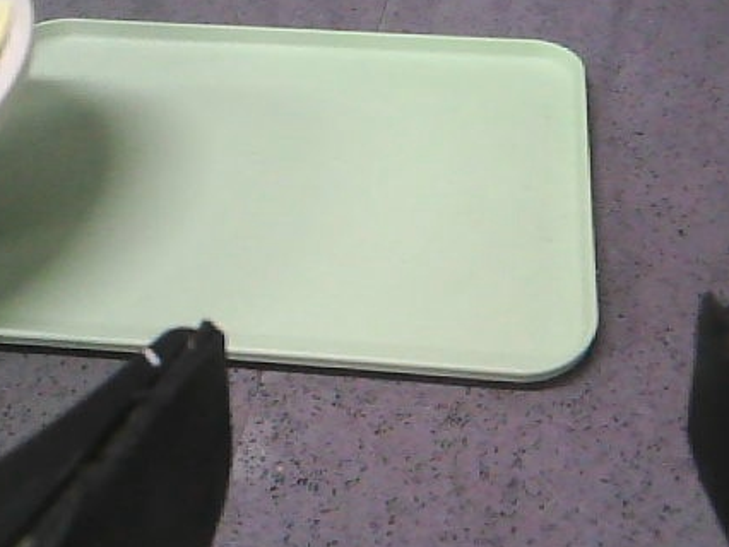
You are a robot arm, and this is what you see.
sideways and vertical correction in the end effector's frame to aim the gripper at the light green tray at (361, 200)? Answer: 4.5 cm to the left / 10.8 cm down.
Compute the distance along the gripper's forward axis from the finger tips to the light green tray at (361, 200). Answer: 30.5 cm.
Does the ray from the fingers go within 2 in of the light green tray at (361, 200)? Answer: No.
